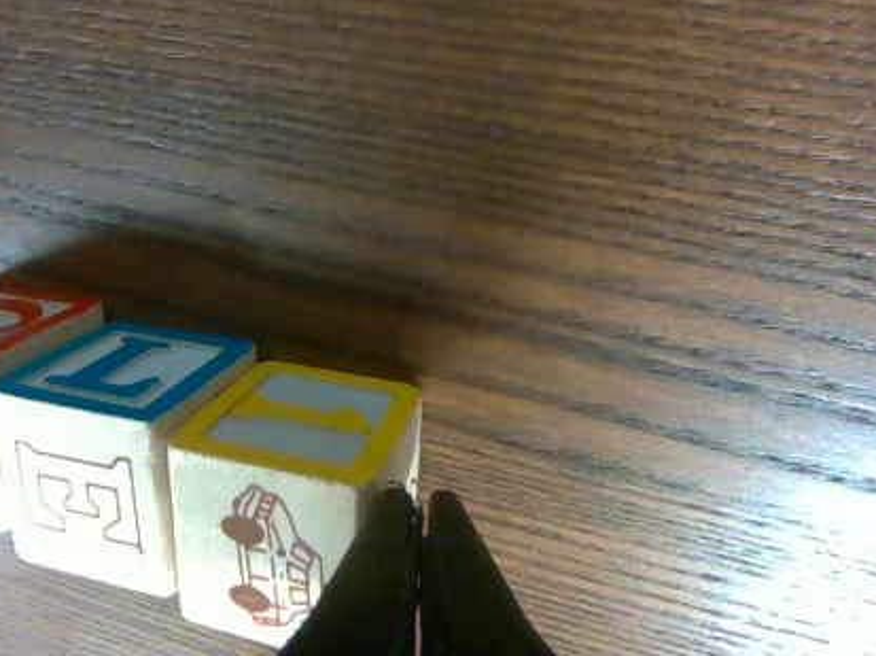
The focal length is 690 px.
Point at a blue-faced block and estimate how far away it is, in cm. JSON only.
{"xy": [90, 408], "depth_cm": 9.8}
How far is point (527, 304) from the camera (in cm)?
10.6
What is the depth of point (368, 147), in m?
0.11
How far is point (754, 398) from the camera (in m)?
0.10
